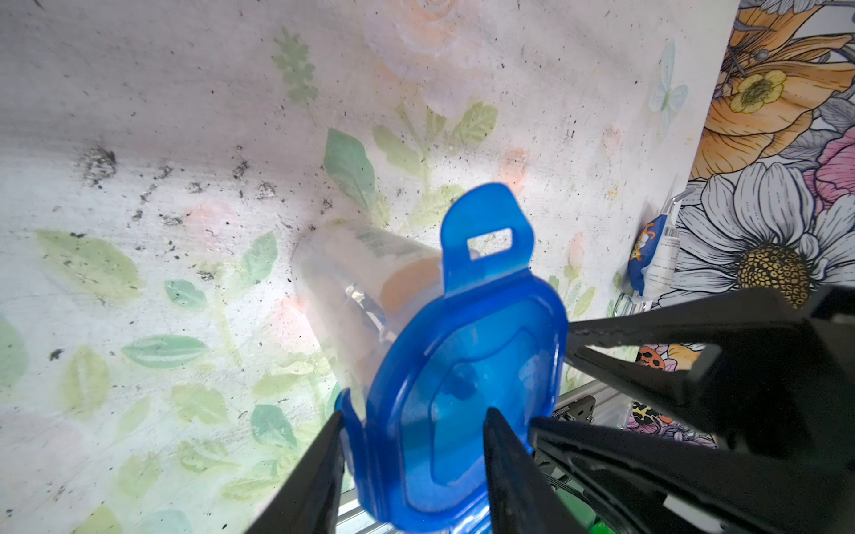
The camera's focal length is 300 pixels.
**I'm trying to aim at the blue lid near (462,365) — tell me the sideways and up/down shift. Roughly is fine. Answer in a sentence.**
To line the gripper up with the blue lid near (462,365), it should move 1 cm to the right and 2 cm up.

